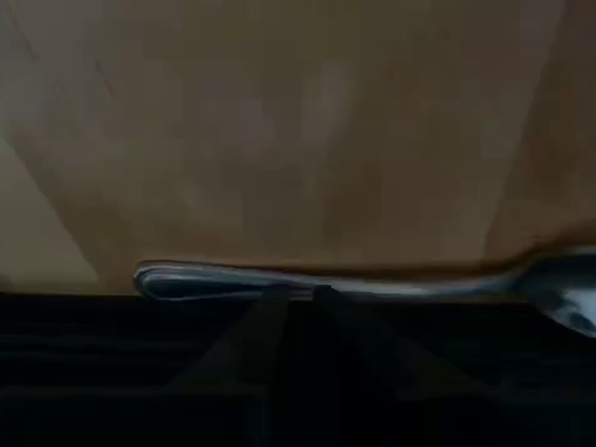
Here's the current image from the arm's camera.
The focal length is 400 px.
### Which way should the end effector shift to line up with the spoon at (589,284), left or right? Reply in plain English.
With the gripper as reference, the spoon at (589,284) sits to the right.

